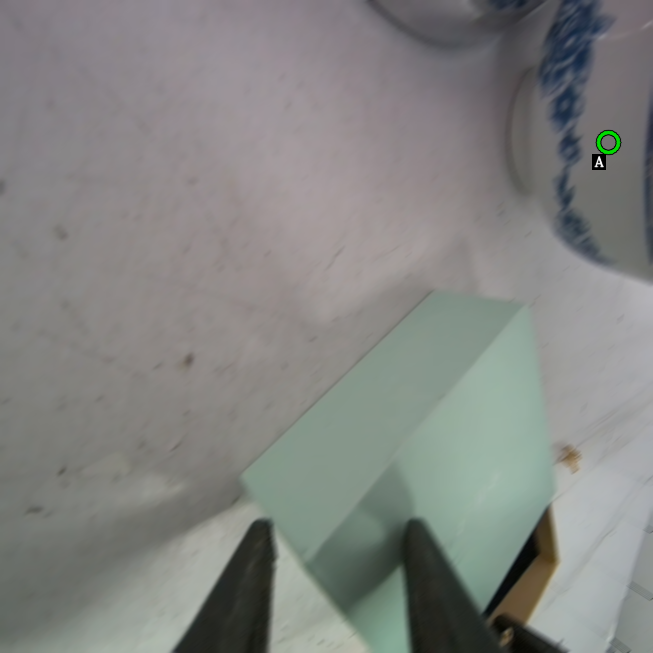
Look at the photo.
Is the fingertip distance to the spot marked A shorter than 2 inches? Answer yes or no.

no

